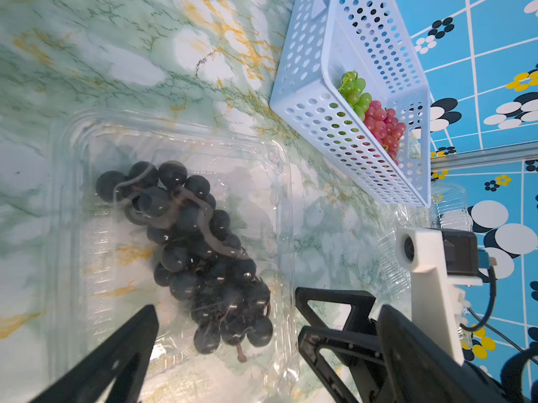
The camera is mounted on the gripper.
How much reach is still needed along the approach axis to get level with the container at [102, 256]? About 5.1cm
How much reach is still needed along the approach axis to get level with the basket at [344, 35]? About 39.7cm
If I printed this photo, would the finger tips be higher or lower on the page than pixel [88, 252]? Lower
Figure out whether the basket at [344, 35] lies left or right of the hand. Right
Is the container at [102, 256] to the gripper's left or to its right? Left
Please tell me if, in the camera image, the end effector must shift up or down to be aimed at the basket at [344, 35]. Up
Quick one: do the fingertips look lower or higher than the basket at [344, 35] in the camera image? Lower
